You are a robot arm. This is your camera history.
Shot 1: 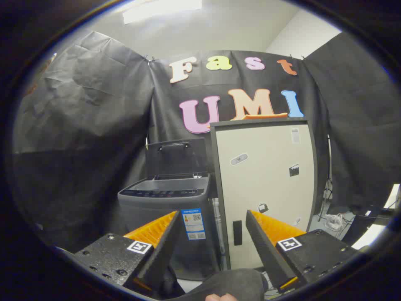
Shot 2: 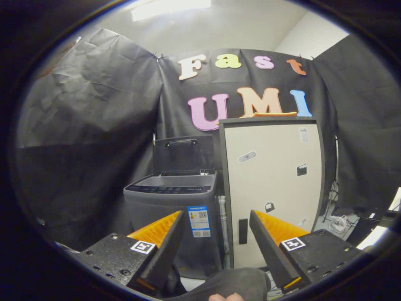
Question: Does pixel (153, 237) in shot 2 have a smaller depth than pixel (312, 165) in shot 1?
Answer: yes

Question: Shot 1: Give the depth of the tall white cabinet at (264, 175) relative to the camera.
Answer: 37.1 cm

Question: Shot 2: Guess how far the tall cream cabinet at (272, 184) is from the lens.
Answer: 35.9 cm

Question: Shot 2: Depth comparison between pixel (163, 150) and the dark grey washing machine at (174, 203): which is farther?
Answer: pixel (163, 150)

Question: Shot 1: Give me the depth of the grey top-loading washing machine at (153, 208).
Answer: 38.6 cm

